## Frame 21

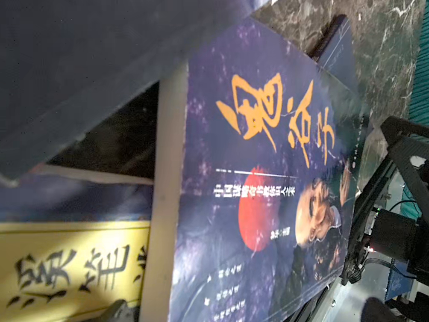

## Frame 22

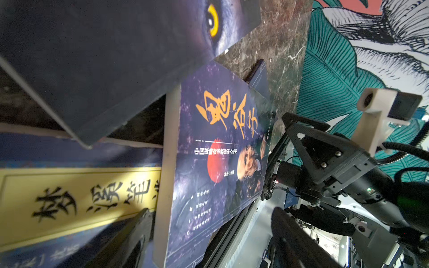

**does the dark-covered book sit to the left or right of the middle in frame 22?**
Left

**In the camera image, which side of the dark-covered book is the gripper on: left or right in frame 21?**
Right

